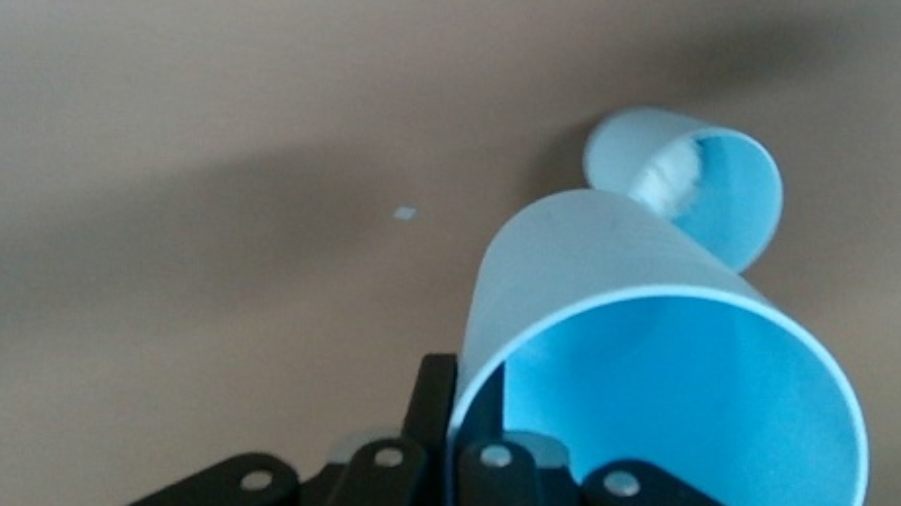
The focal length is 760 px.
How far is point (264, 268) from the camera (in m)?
0.382
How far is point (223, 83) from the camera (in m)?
0.351
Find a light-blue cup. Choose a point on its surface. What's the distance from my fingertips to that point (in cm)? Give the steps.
Where the fingertips would meet: at (460, 427), depth ≈ 16.4 cm
Light-blue cup: at (708, 180), depth ≈ 38.9 cm
Ahead = object depth − fingertip depth = 38.9 − 16.4 = 22.5 cm
Right of the fingertips ≈ 11.3 cm
Down from the fingertips ≈ -4.2 cm
Total distance = √(ahead² + right² + down²) = √(22.5² + 11.3² + (-4.2)²) = 25.5 cm
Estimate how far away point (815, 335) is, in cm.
48.6
